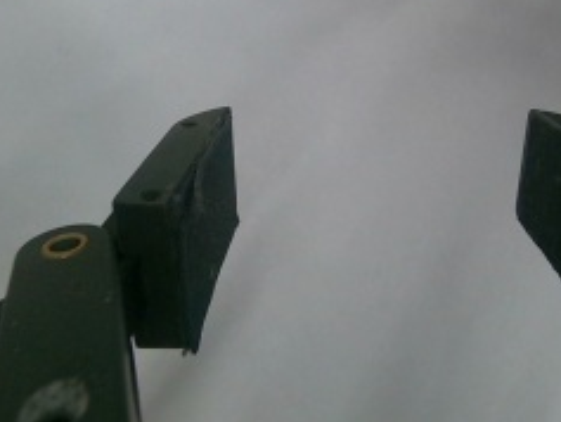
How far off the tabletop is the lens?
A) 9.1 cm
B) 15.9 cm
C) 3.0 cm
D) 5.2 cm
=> B)
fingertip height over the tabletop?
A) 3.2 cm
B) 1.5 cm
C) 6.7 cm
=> C)
